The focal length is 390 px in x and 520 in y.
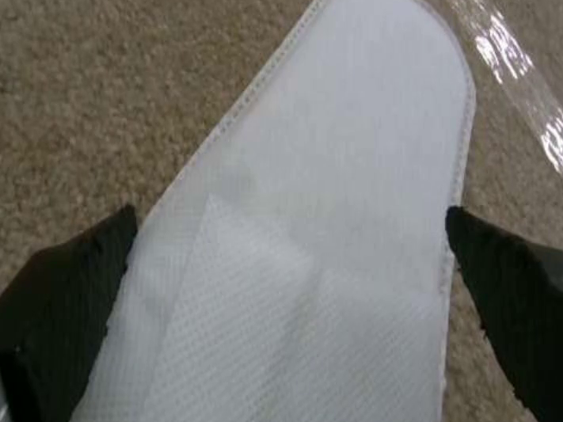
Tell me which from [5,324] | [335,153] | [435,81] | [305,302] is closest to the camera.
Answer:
[5,324]

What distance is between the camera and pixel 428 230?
17.2cm

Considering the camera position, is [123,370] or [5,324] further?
[123,370]

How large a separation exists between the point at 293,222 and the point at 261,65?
61 millimetres

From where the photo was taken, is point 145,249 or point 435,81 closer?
point 145,249

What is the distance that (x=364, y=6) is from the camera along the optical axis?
0.209 meters

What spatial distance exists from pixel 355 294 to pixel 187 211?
68 mm

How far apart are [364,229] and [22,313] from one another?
0.125 meters

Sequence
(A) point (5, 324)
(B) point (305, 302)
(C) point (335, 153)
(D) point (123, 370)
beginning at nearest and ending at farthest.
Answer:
(A) point (5, 324) < (D) point (123, 370) < (B) point (305, 302) < (C) point (335, 153)

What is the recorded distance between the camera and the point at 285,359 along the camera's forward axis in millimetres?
132

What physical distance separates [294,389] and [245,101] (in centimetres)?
9.2

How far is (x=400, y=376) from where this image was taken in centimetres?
14.5

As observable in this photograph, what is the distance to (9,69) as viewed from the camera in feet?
0.463

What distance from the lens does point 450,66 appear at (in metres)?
0.213

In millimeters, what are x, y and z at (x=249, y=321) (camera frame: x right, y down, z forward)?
(-11, 28, 131)

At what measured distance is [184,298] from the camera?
0.413ft

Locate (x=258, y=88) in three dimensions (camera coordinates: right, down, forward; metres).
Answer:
(-0.010, -0.041, 0.173)

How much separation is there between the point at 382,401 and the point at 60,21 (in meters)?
0.168

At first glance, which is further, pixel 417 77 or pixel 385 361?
pixel 417 77

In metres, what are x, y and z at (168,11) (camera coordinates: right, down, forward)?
(-0.051, -0.067, 0.172)

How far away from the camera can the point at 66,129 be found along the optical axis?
141mm

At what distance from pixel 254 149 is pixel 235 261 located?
0.041m

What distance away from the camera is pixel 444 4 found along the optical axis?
24.3 cm
